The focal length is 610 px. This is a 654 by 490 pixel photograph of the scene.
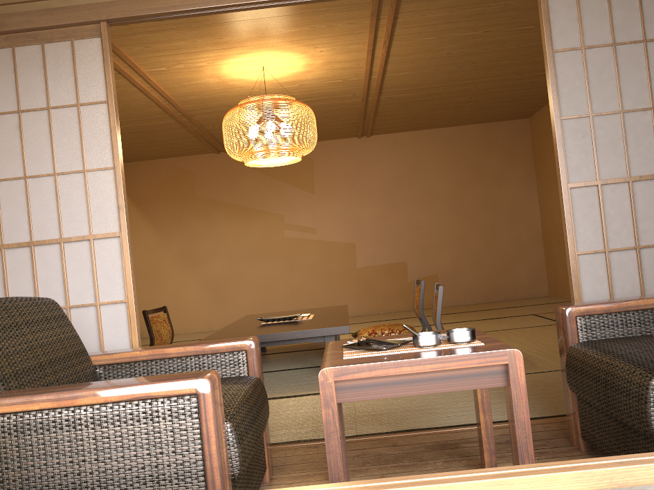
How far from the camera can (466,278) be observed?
28.0 feet

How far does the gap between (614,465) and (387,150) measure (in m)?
7.83

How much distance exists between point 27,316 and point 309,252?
667 cm

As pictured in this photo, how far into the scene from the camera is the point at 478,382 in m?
1.62

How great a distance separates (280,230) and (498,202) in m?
3.07

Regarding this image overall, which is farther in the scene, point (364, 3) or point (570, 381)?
point (364, 3)

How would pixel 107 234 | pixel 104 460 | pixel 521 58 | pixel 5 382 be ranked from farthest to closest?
pixel 521 58
pixel 107 234
pixel 5 382
pixel 104 460

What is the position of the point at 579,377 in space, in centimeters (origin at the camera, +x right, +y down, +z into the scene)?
(84, 44, 204)

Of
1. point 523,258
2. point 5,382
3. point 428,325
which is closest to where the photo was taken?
point 5,382

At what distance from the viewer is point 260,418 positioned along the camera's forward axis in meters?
1.95

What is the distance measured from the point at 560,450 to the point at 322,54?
379 centimetres

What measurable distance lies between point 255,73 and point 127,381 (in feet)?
14.0

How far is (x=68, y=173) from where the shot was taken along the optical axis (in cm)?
272

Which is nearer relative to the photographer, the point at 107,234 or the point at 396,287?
the point at 107,234

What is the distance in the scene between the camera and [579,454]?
218 cm

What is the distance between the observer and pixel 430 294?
854 centimetres

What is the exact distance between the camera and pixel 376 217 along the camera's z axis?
8.60 metres

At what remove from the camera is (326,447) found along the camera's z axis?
5.27 ft

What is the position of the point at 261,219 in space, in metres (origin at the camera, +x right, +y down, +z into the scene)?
(-0.91, -0.36, 8.64)

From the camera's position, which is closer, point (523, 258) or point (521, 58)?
point (521, 58)

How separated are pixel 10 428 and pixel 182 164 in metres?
7.48

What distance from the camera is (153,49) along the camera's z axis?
4.60 m

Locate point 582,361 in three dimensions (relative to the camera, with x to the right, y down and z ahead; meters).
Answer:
(0.85, 0.39, 2.03)
